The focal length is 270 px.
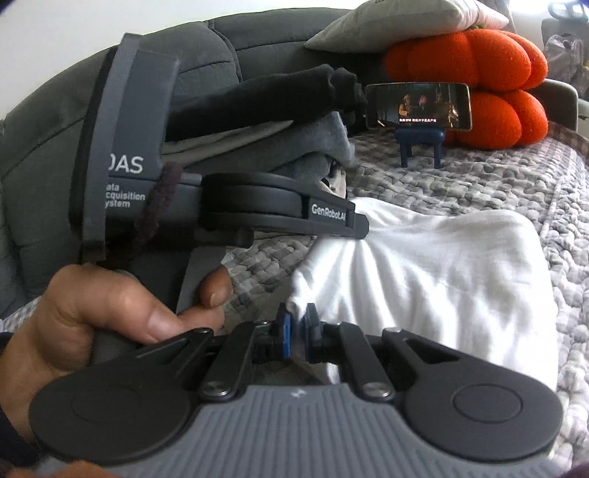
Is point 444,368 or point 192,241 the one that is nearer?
point 444,368

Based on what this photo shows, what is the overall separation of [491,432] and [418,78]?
529 mm

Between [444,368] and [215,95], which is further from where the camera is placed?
[215,95]

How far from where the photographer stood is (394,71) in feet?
1.45

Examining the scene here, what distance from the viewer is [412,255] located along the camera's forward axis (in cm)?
15.6

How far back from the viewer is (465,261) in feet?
0.45

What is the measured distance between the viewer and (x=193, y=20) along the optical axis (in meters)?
0.56

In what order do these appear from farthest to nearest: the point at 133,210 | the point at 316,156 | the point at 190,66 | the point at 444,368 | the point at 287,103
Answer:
the point at 190,66 → the point at 316,156 → the point at 287,103 → the point at 133,210 → the point at 444,368

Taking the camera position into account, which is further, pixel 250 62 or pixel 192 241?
pixel 250 62

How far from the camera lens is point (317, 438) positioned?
0.140ft

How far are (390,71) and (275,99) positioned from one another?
0.42 m

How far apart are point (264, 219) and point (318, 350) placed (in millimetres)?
49

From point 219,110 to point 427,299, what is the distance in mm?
201

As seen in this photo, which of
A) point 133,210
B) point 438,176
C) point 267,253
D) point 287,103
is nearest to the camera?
point 133,210

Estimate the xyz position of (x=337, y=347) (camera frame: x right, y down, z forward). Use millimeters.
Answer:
(14, 34, 86)

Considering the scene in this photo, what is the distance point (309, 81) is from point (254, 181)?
13.2cm

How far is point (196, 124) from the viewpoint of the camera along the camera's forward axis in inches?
8.20

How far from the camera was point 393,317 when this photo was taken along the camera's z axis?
129 millimetres

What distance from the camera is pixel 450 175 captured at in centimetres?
31.7

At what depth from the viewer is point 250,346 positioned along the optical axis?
77 millimetres

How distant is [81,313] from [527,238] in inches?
8.91

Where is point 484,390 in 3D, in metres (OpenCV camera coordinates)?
(0.046, 0.035, 0.048)

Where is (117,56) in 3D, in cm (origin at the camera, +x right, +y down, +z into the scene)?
(-6.0, -6.3, 6.1)
